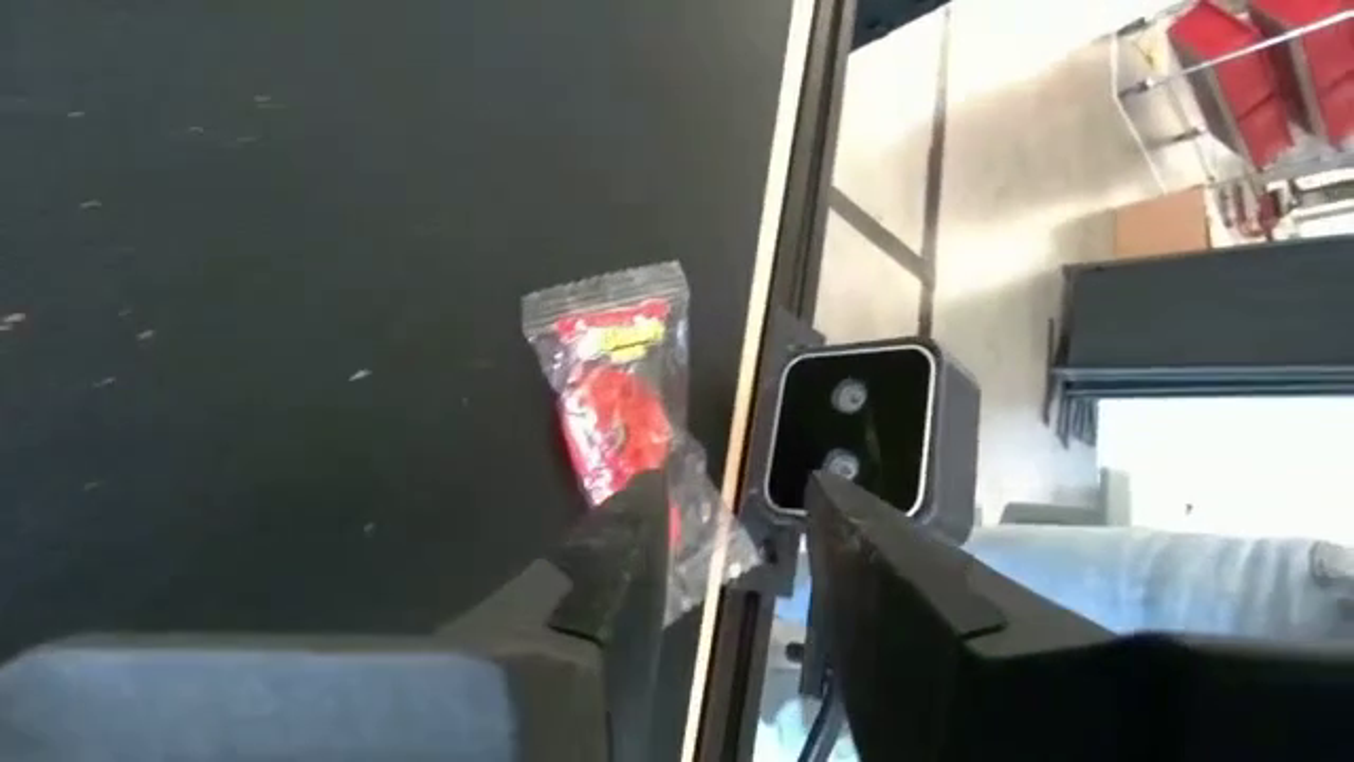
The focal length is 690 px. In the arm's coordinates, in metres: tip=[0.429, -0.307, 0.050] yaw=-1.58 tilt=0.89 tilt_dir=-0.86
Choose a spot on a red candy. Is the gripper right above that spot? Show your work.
Red candy: pixel (614, 392)
Spot straight below the gripper: (562, 510)
Error right in the image ≈ 0.006 m
Error up in the image ≈ 0.025 m
Image right, in the arm's axes = (cos(yaw), sin(yaw)) = (cos(-1.58), sin(-1.58)) = (-0.009, -1.000)
Image up, in the arm's axes = (-sin(yaw), cos(yaw)) = (1.000, -0.009)
Move = error right · image right + error up · image up = 0.006 · (-0.009, -1.000) + 0.025 · (1.000, -0.009) = (0.025, -0.006) m
Target = tip + move = (0.429, -0.307) + (0.025, -0.006) = (0.454, -0.313) m
Length of the move = √(0.025² + (-0.006)²) = 0.026 m
Lined up (within 0.02 m)? 0.026 ≥ 0.02, so no
